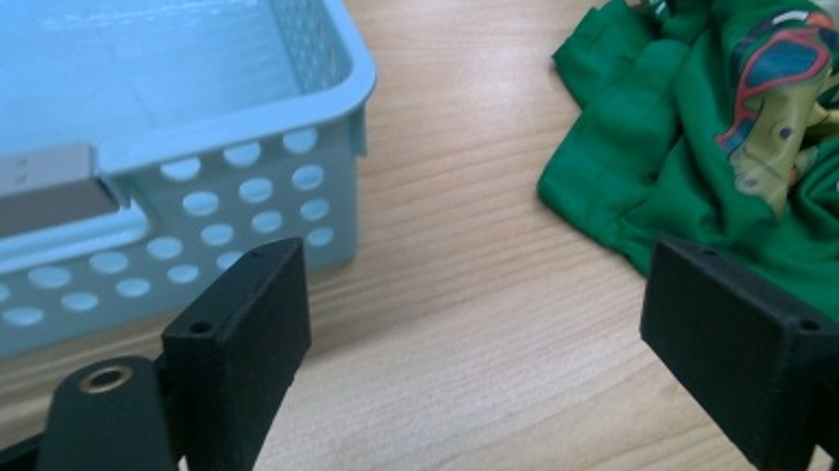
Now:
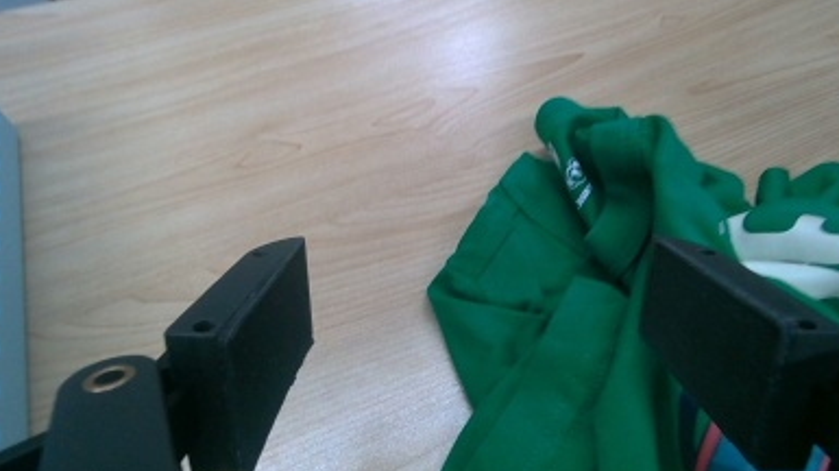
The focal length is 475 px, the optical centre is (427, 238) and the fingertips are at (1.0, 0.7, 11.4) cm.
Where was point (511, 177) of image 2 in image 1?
[604, 9]
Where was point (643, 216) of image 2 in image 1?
[704, 17]
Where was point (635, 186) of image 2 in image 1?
out of view
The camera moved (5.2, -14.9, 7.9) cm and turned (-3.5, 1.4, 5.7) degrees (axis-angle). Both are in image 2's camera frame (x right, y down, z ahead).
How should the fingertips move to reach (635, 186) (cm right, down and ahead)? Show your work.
Same point in image 1: out of view, so can't triangulate
Estimated depth ≈ 17.6 cm
Right of the camera = (x − centre x) × depth ÷ focal length = (635 − 427) × 17.6 ÷ 475 = 7.7 cm
Down from the camera = (y − centre y) × depth ÷ focal length = (186 − 238) × 17.6 ÷ 475 = -1.9 cm
Offset = (right, down, depth) − fingertips = (7.7, -1.9, 17.6) − (1.0, 0.7, 11.4) = (6.7, -2.6, 6.2) cm
If I closed now, would that point be between the fingertips? no
